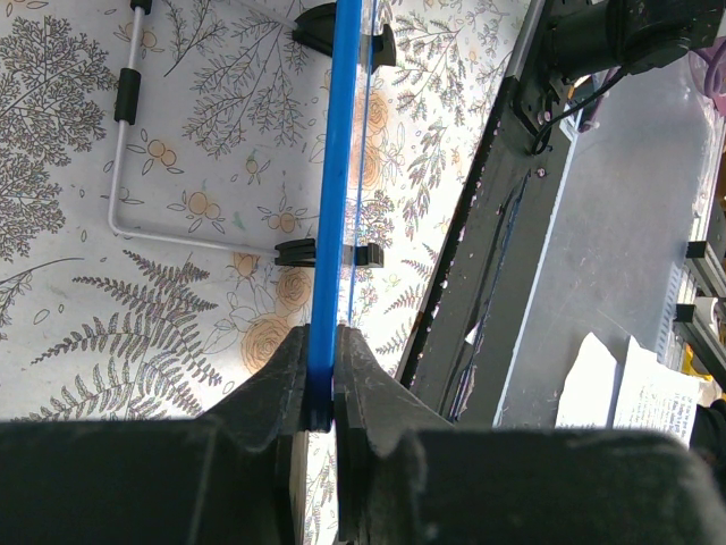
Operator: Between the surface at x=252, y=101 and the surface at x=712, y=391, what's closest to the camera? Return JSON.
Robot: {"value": "surface at x=252, y=101"}
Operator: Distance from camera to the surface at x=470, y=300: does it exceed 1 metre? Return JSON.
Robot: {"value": false}
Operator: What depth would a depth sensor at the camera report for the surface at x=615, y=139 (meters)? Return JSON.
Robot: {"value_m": 0.628}
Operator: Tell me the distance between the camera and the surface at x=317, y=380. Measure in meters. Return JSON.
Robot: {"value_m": 0.107}
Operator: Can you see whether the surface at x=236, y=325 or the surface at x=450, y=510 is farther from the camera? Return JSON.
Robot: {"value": "surface at x=236, y=325"}
